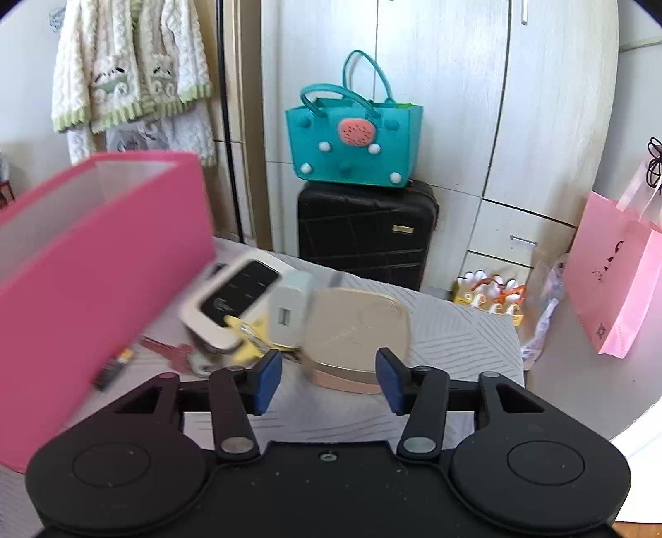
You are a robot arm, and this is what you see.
(1) The reddish key at (x=170, y=352) vs pixel (x=495, y=403): how much deeper into the scene is the first? Tell me briefly.
Solution: Looks like 5.7 inches.
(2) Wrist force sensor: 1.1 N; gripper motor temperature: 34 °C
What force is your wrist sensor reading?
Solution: 1.1 N
(3) What's the depth to the beige squarish compact case at (x=356, y=331)? Tell me briefly.
Solution: Looks like 8.1 inches.
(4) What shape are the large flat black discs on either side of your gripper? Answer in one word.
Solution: Round
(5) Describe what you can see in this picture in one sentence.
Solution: Your black gripper faces a grey patterned surface holding a large pink box and a cluster of small items, with a teal handbag on a black case, white cabinets, hanging clothes and a pink bag in the background.
